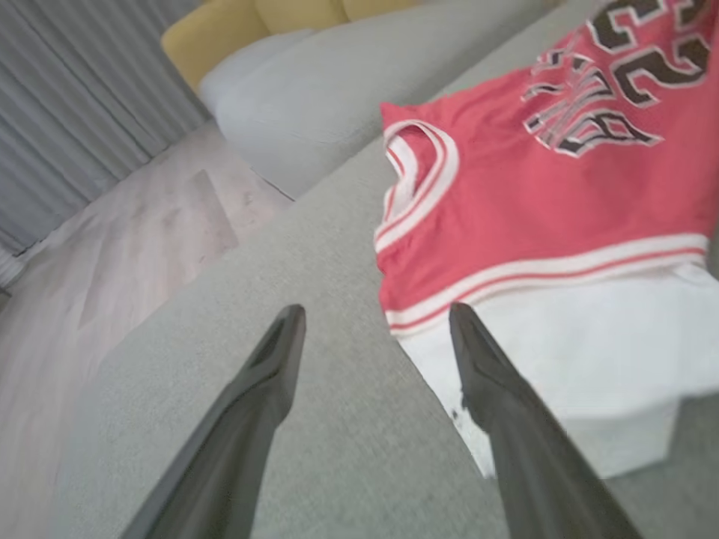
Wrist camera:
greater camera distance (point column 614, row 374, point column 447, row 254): Point column 447, row 254
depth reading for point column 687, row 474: 11.8 centimetres
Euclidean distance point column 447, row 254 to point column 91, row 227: 296.6 centimetres
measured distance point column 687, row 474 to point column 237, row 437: 15.5 centimetres
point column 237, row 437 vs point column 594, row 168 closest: Point column 237, row 437
